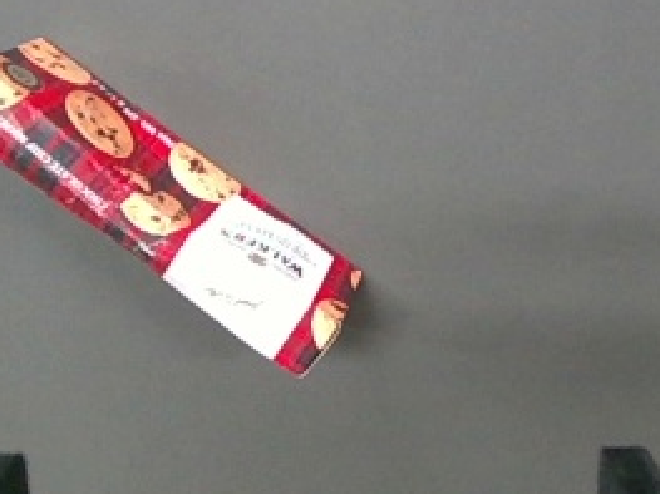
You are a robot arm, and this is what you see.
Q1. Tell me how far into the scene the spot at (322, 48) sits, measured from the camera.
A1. Close to 534 millimeters.

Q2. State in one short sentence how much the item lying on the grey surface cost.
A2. The photo can't tell me what it cost.

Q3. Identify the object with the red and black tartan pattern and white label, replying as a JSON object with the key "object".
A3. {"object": "box of cookies"}

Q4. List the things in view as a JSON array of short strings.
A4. ["red box of Walker's cookies", "plain grey surface", "two dark gripper tips at the bottom corners"]

